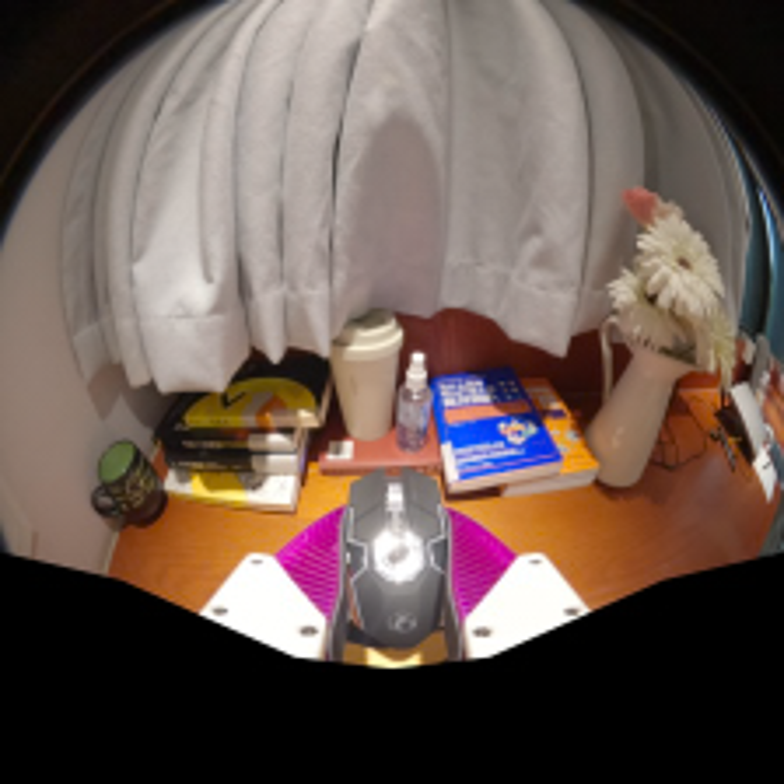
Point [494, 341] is 11 cm above the work surface.
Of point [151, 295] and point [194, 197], point [194, 197] is higher.
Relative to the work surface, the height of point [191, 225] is 33 cm.
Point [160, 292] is 28 cm above the work surface.
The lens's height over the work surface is 33 cm.
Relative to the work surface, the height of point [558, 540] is 0 cm.
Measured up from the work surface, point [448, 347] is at 10 cm.
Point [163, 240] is 33 cm above the work surface.
